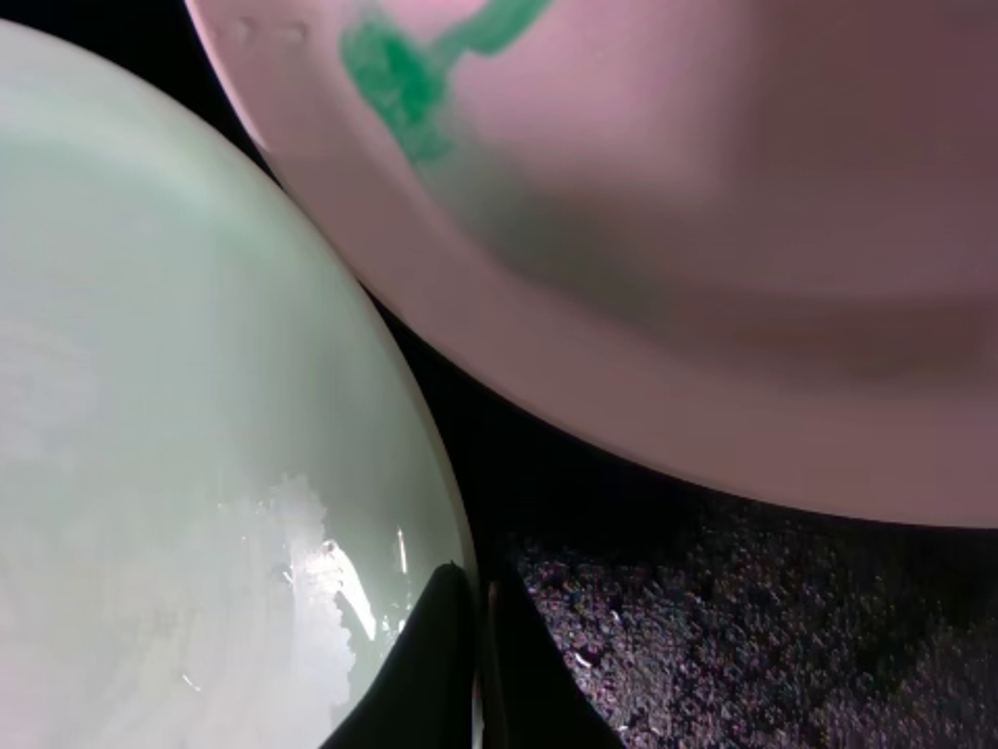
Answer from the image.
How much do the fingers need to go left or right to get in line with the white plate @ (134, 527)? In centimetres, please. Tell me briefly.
Around 6 cm to the left.
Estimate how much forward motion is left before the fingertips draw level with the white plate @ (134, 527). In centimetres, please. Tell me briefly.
The white plate @ (134, 527): 3 cm.
